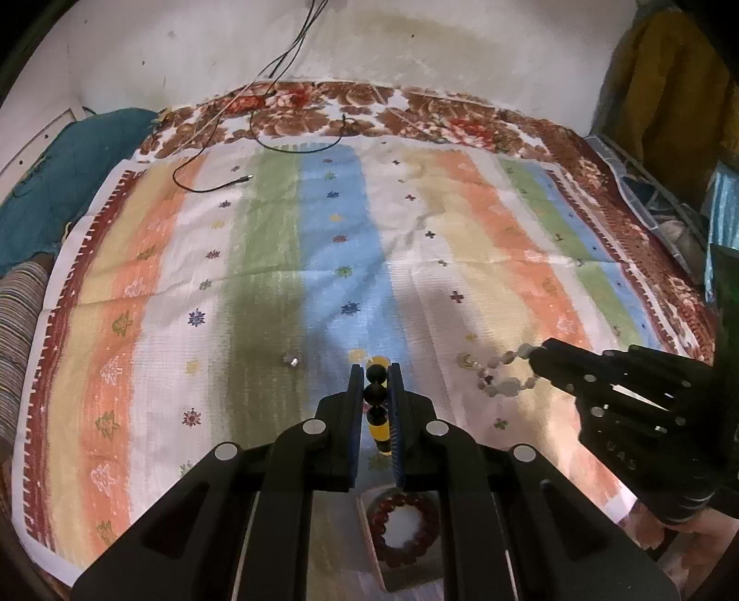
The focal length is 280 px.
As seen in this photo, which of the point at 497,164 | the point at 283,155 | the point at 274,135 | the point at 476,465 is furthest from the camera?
the point at 497,164

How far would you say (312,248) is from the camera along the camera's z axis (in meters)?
0.381

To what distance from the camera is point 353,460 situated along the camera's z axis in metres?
0.072

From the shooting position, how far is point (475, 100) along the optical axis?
77.4 cm

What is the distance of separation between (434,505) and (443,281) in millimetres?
275

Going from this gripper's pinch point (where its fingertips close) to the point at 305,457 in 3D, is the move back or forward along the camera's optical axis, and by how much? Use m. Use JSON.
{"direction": "back", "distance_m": 0.063}

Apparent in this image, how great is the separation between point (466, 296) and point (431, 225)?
0.139 m

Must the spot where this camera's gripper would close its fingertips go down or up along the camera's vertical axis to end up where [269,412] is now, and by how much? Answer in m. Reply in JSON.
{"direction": "down", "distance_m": 0.070}

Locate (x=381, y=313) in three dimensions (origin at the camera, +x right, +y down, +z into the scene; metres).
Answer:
(0.009, 0.009, 0.338)

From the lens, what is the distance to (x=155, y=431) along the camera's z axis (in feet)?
0.688

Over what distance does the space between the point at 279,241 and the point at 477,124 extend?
74.3 centimetres

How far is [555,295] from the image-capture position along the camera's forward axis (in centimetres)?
40.3

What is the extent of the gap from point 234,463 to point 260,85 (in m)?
0.964

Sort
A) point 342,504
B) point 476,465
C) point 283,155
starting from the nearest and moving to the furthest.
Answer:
point 476,465 < point 342,504 < point 283,155

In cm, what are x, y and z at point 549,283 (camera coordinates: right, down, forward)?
(29.7, -3.7, 41.4)

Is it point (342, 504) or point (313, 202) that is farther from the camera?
point (313, 202)

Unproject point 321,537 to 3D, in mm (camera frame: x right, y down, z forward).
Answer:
(-48, 208, 188)

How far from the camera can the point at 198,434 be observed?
221mm

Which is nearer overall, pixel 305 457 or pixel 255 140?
pixel 305 457

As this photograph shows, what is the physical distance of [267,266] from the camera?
1.164 ft

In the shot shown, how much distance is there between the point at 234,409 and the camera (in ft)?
0.804

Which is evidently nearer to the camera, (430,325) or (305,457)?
(305,457)

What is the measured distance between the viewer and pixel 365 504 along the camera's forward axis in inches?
8.43

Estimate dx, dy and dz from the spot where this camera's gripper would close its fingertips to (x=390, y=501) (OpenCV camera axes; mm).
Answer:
(15, 147, 87)

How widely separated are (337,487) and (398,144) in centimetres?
69.8

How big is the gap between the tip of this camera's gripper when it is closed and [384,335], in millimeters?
192
